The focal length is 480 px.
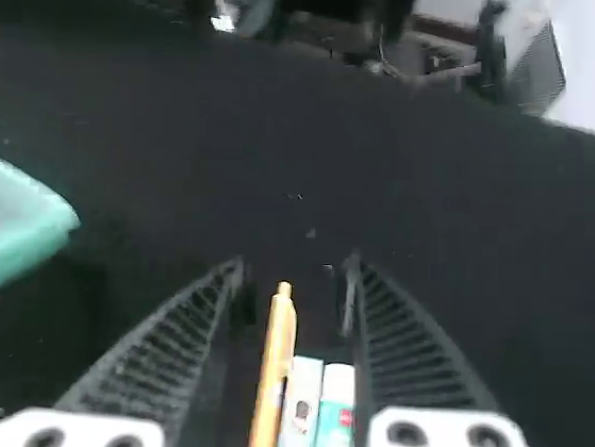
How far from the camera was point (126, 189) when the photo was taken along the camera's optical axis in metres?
0.332

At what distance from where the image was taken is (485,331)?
317mm

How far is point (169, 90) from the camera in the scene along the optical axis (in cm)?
38.5

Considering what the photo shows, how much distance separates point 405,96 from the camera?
41.9 centimetres

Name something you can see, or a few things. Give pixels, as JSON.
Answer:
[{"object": "pouch", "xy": [1, 224]}, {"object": "yellow pen", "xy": [274, 365]}]

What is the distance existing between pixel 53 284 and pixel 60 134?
119 mm

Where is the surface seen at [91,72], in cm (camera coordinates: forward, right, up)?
(38.3, -16.6, 12.1)

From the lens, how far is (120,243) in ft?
1.019

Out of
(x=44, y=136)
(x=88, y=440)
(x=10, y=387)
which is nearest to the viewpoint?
(x=88, y=440)

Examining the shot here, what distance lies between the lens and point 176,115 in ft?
1.222

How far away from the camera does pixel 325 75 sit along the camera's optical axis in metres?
0.419

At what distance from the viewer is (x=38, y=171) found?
12.99 inches

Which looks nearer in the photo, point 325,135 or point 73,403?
point 73,403

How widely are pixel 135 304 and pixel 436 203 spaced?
22.3 cm

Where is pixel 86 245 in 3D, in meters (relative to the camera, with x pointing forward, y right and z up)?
(0.307, -0.134, -0.014)

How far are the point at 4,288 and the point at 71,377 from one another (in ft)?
0.229

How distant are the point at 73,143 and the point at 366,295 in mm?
301

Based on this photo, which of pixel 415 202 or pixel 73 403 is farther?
pixel 415 202
